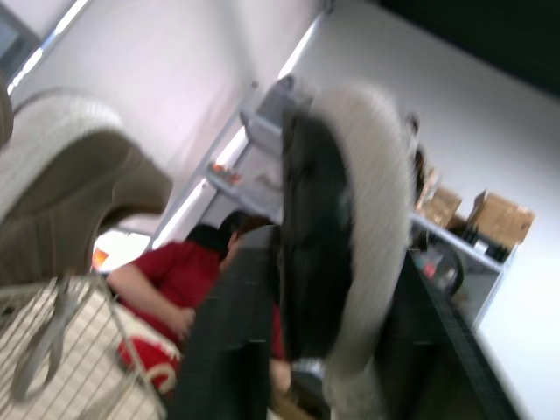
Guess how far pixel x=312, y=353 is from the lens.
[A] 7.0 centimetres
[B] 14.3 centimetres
A
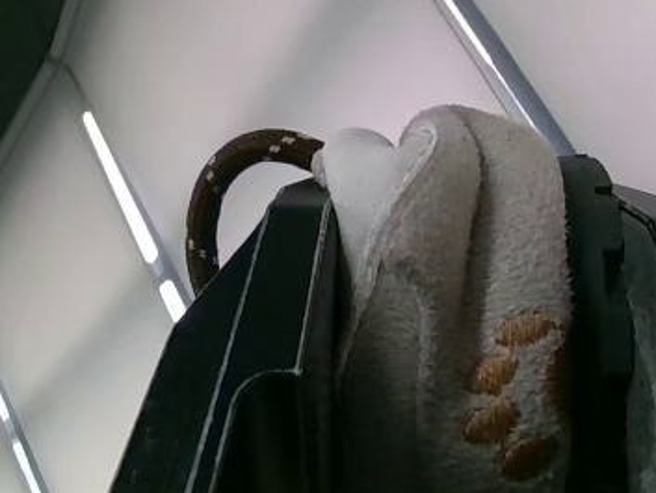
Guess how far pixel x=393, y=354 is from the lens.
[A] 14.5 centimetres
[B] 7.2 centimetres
B
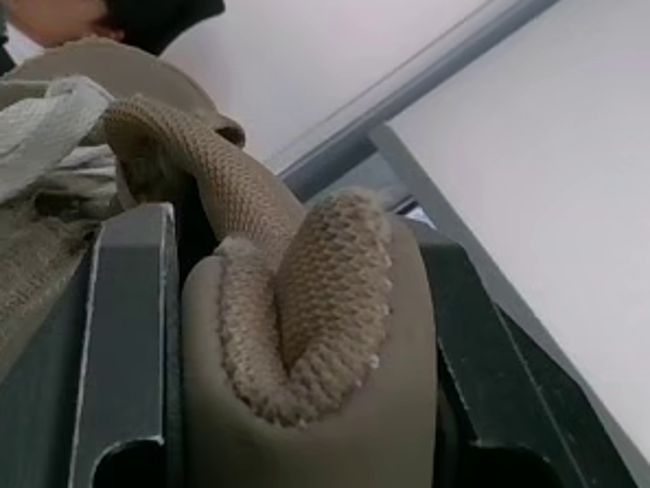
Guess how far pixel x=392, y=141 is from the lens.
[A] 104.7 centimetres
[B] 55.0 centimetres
A
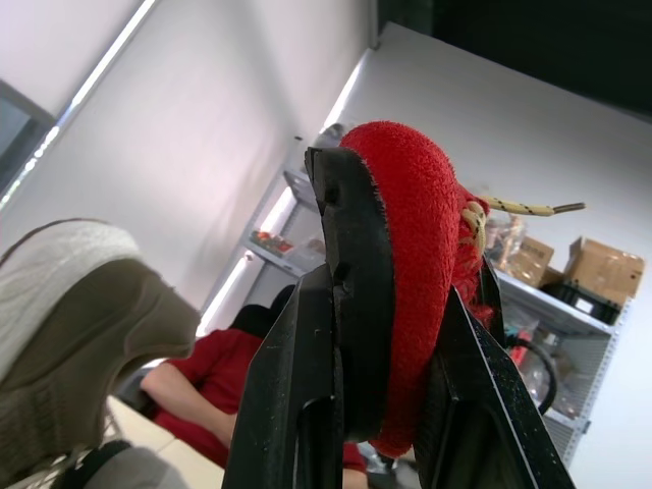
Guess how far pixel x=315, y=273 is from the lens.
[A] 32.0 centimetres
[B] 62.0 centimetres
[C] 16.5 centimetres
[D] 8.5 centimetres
D
